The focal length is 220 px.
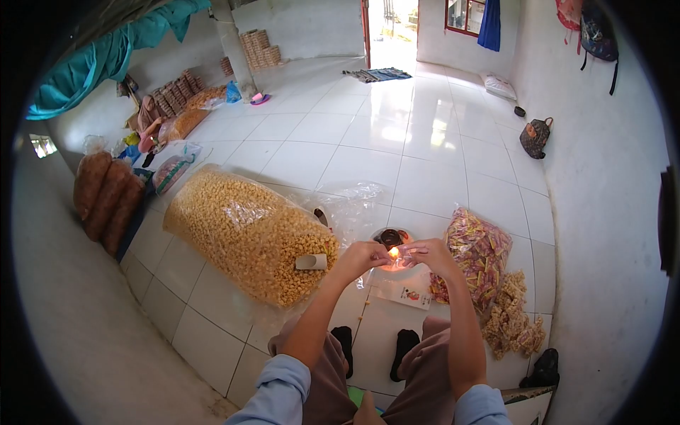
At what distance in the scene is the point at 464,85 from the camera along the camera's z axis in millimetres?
1871

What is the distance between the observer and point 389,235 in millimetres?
838

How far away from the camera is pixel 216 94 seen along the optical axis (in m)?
2.29

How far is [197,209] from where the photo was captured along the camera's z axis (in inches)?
29.49

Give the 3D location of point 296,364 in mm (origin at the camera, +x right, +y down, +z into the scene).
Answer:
(-74, 228, 285)

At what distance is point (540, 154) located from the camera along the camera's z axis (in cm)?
110.0

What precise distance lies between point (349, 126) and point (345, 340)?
4.393 ft

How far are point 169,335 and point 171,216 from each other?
2.016ft

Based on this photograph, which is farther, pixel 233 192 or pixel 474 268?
pixel 233 192

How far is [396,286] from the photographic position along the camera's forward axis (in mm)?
775

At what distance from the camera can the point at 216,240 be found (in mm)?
739

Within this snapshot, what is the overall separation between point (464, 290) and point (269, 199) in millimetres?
763

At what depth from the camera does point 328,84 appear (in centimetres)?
188.9

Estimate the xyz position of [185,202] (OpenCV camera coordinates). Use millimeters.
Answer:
(-692, -79, 770)

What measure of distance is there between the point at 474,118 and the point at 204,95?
3368mm

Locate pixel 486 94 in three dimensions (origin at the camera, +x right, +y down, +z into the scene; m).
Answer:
(1.589, -1.403, 1.713)

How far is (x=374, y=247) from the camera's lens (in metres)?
0.42

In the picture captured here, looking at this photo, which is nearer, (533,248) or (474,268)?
(474,268)

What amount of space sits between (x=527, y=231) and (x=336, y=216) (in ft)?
3.37

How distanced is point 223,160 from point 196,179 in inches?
23.95
